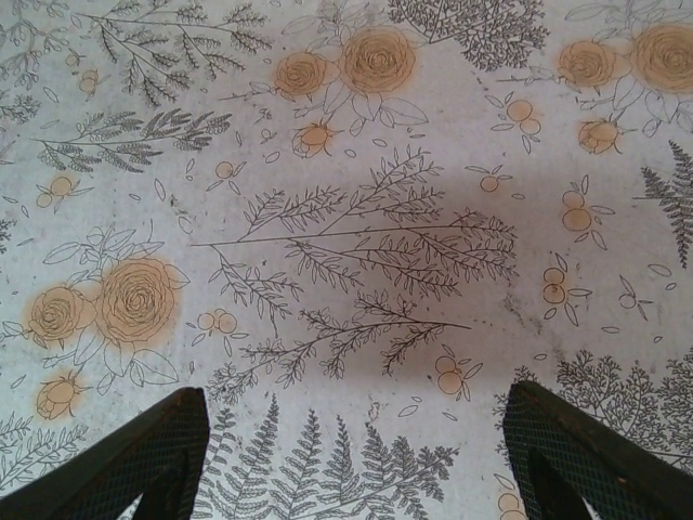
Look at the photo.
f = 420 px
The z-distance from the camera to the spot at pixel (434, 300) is 191 mm.
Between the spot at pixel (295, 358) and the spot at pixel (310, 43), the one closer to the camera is the spot at pixel (295, 358).
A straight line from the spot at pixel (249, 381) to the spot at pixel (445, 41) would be 196 mm long.
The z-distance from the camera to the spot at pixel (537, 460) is 81 mm.
